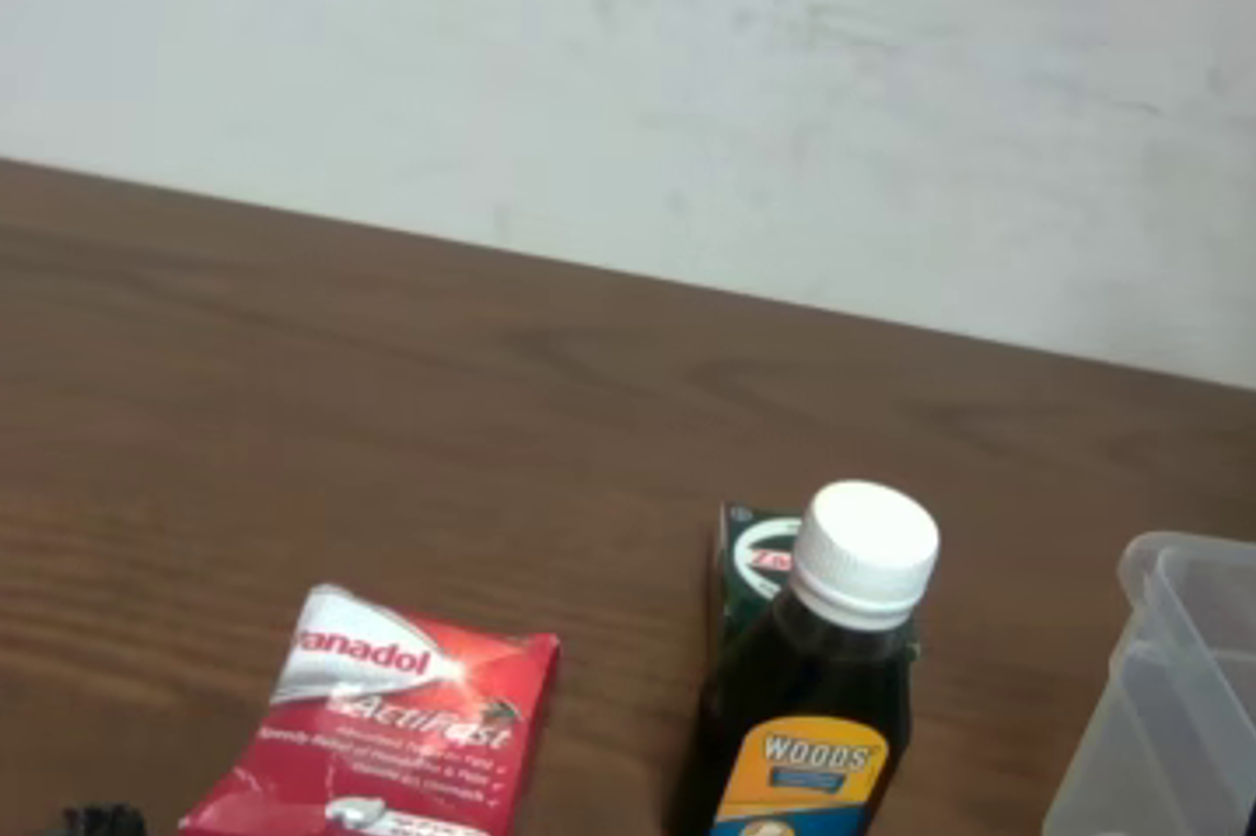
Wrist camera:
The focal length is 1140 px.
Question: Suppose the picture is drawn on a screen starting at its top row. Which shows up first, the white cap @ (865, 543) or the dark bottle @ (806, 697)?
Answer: the white cap

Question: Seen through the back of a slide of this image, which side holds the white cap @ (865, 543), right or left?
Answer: left

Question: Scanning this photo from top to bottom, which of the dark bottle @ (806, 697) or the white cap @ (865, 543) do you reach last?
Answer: the dark bottle

